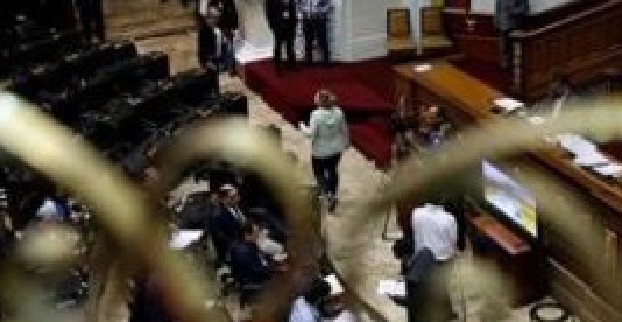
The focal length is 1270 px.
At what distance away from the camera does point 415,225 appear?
9.06m

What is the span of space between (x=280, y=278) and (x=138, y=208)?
0.14 meters

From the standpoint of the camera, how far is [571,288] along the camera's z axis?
30.8 ft

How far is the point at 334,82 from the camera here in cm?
1469

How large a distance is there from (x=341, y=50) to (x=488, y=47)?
181cm

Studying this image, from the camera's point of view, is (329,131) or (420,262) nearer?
(420,262)

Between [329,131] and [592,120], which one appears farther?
[329,131]

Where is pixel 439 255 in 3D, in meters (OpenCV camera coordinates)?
(0.91, 0.67, 8.94)

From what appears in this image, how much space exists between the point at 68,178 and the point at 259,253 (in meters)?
7.89

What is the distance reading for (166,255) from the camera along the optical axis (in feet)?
3.60

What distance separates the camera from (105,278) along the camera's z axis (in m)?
1.21

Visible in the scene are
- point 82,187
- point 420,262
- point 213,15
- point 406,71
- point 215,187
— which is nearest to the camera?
point 82,187

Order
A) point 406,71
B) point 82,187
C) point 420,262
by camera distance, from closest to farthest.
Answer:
point 82,187 → point 420,262 → point 406,71

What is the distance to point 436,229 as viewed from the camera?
29.3 feet

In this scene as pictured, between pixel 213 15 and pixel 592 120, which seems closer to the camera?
pixel 592 120

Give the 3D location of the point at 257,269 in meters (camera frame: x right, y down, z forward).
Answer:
(-0.36, 0.73, 8.59)

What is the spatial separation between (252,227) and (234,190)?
1.59 ft

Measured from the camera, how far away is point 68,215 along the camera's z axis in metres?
9.26

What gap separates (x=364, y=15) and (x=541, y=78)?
11.7ft

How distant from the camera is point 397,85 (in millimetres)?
12704

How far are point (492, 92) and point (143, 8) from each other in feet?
28.7

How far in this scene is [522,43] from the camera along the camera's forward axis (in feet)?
40.9

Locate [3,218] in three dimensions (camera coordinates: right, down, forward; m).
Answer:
(-2.14, 0.40, 8.95)
